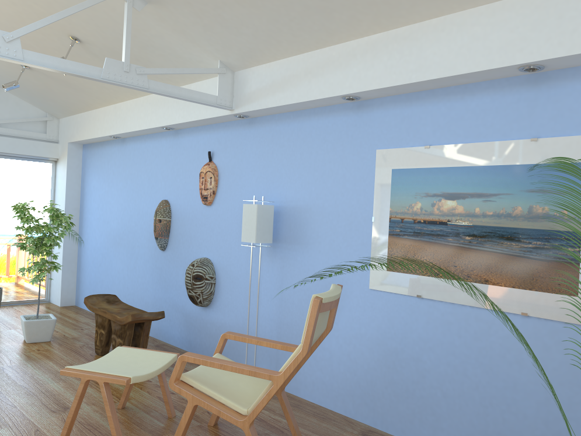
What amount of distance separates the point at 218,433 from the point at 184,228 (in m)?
2.39

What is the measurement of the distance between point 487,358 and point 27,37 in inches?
192

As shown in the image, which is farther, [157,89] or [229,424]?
[157,89]

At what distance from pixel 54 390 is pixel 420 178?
3.02 m

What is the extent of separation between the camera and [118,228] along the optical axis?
6.21m

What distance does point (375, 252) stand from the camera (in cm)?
346

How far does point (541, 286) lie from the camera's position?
269cm

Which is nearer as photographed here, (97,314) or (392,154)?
(392,154)

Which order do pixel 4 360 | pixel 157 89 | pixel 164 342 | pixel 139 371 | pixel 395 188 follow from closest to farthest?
pixel 139 371
pixel 395 188
pixel 157 89
pixel 4 360
pixel 164 342

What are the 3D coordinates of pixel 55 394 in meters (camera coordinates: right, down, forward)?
(-1.70, 1.27, 3.75)

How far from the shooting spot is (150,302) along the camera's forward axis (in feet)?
18.4

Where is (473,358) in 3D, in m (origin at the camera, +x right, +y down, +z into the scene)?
(1.04, 0.80, 2.94)

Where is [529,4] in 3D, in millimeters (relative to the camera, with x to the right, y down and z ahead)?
(1195, -1066, 2590)

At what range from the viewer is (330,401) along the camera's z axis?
12.2ft

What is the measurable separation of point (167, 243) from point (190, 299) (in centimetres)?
82

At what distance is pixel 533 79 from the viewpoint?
109 inches

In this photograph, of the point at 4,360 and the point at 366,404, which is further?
the point at 4,360

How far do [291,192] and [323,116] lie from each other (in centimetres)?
64

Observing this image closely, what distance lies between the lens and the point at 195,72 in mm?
4064

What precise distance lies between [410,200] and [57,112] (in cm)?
550

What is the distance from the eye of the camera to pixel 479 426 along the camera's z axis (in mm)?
2908

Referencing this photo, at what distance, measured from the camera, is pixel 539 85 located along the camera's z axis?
8.97 feet

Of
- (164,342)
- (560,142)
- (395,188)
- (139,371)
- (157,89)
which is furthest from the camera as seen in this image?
(164,342)
